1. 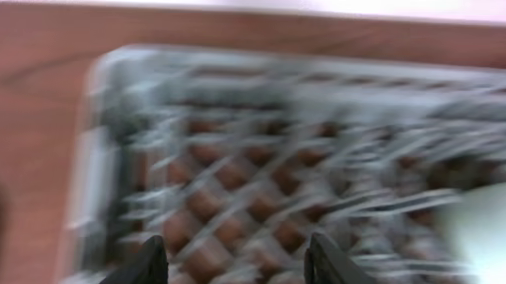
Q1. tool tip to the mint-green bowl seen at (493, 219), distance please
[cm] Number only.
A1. 23.7

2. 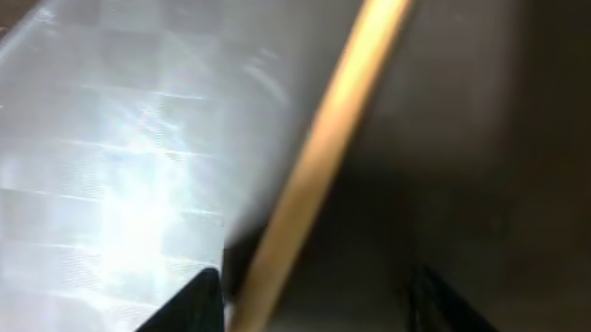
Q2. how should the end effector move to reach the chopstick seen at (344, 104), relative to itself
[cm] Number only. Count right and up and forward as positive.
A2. (0.8, 4.0, 1.6)

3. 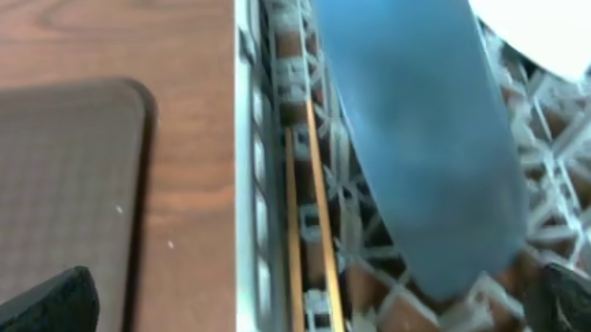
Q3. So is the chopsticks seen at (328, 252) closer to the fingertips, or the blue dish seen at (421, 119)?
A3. blue dish

